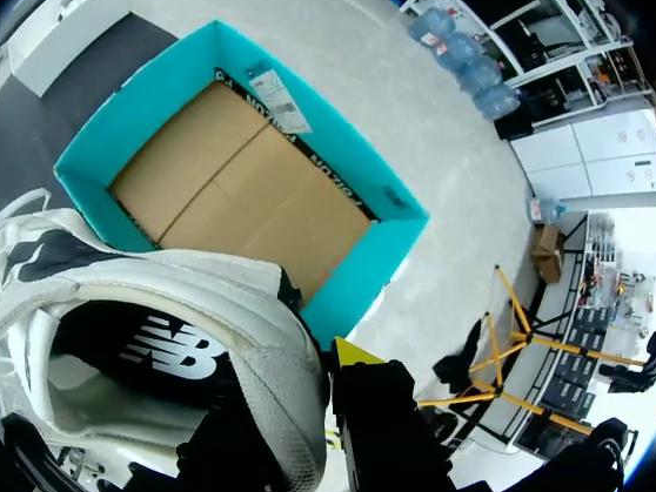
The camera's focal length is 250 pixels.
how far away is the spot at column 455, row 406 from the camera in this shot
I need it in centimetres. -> Estimated at 163 cm.
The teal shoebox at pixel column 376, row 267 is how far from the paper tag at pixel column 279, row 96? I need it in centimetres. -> Close to 27 cm.
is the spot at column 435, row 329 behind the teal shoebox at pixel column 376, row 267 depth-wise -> yes
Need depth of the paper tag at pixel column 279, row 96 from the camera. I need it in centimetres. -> Estimated at 30 cm.
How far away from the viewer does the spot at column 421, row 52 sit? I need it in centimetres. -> It's about 153 cm away.
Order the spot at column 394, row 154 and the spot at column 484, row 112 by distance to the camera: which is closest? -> Looks like the spot at column 394, row 154.
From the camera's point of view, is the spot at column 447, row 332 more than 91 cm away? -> yes
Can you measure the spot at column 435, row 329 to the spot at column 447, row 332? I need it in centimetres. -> ~14 cm
